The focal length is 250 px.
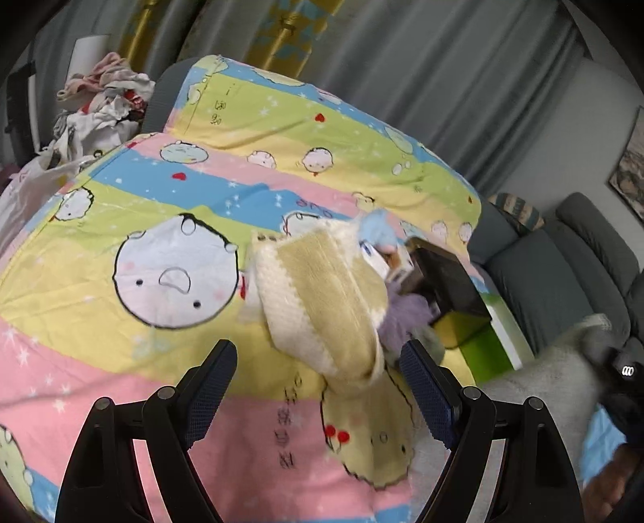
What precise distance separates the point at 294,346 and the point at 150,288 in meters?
0.156

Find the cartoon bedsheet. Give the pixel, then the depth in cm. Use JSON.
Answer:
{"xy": [120, 354], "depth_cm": 15.3}

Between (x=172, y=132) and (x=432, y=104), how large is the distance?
106.1 cm

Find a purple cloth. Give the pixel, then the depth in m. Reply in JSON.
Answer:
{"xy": [402, 317], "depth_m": 0.258}

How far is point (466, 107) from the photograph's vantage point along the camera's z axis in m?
0.859

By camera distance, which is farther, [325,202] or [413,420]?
[325,202]

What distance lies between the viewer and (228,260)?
283mm

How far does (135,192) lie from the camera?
0.882 feet

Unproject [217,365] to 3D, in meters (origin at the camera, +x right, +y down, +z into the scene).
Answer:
(-0.041, 0.037, 0.090)

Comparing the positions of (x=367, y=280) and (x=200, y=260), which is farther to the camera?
(x=200, y=260)

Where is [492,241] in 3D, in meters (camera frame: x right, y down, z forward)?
(0.723, -0.141, 0.843)

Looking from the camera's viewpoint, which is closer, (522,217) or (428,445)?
(428,445)

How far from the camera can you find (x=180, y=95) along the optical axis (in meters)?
0.377

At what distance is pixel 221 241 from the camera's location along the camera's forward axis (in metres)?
0.297

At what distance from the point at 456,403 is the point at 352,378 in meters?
0.158

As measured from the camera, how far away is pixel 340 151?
1.818 ft

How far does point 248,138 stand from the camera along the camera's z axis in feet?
1.605

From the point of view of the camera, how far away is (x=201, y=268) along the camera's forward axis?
0.843ft

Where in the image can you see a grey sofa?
(564, 257)

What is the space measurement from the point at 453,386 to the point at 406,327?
7.43 inches
